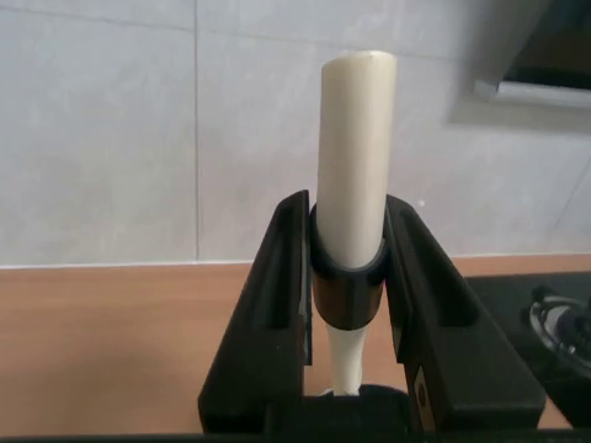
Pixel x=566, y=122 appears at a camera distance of 701 mm.
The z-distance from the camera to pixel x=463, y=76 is 606 mm.
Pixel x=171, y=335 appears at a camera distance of 603 mm.
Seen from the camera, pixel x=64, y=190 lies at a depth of 658 mm.
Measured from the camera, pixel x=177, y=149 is 650 mm away.
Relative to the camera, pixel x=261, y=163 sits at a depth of 689 mm.
